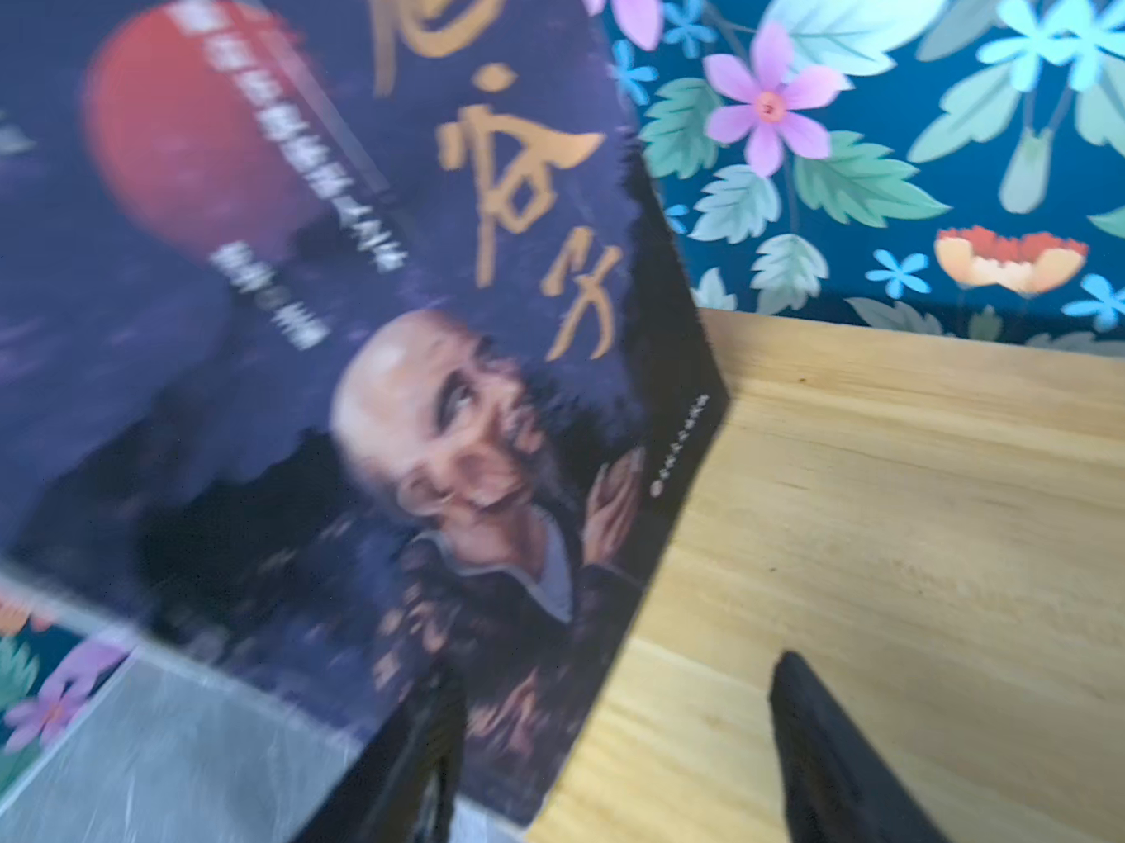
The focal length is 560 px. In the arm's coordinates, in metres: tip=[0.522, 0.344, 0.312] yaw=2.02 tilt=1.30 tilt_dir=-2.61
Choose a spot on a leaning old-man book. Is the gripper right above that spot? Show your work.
Leaning old-man book: at (312, 295)
Spot straight below the gripper: (682, 797)
Error right in the picture ≈ -0.043 m
Error up in the picture ≈ 0.051 m
Picture right, in the arm's axes = (cos(yaw), sin(yaw)) = (cos(2.02), sin(2.02)) = (-0.434, 0.901)
Picture up, in the arm's axes = (-sin(yaw), cos(yaw)) = (-0.901, -0.434)
Move = error right · picture right + error up · picture up = -0.043 · (-0.434, 0.901) + 0.051 · (-0.901, -0.434) = (-0.027, -0.061) m
New position = tip + move = (0.522, 0.344) + (-0.027, -0.061) = (0.495, 0.283) m
Length of the move = √((-0.027)² + (-0.061)²) = 0.067 m
Lined up (within 0.02 m)? 0.067 ≥ 0.02, so no
